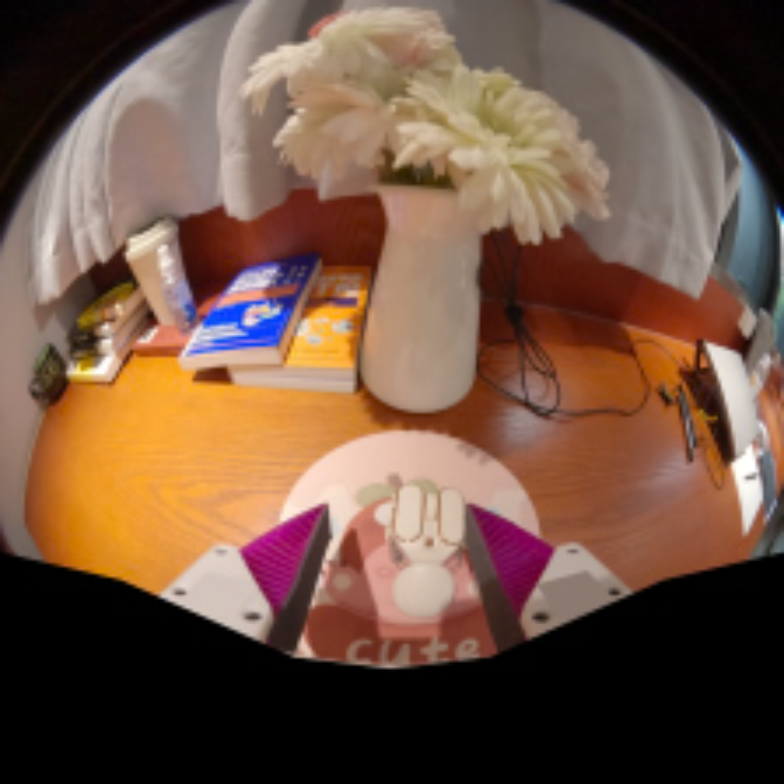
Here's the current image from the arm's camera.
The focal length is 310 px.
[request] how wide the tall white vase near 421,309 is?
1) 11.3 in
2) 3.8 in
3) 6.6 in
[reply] 2
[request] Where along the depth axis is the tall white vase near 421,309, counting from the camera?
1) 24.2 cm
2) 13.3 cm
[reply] 1
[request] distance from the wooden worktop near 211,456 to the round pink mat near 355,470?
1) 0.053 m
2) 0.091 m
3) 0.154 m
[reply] 3
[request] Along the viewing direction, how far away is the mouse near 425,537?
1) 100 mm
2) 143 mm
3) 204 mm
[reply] 3
